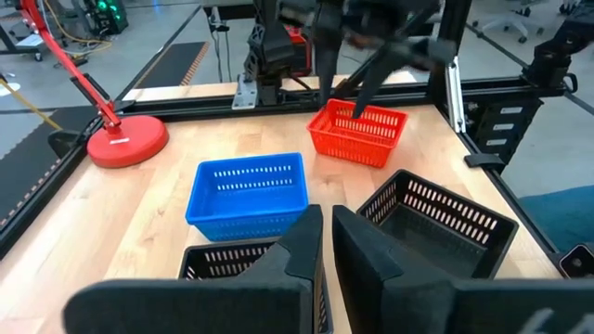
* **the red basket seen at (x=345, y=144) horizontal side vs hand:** Right
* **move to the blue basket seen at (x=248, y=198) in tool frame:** Left: 0.091 m, then down: 0.145 m, then forward: 0.328 m
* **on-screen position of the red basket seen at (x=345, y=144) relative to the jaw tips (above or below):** Above
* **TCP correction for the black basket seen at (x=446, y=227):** Right: 0.188 m, then down: 0.156 m
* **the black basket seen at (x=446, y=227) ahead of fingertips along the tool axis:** 0.258 m
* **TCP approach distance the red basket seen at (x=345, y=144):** 0.387 m
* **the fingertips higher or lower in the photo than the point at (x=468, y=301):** Higher
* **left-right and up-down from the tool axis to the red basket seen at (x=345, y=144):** Right: 0.065 m, then down: 0.075 m
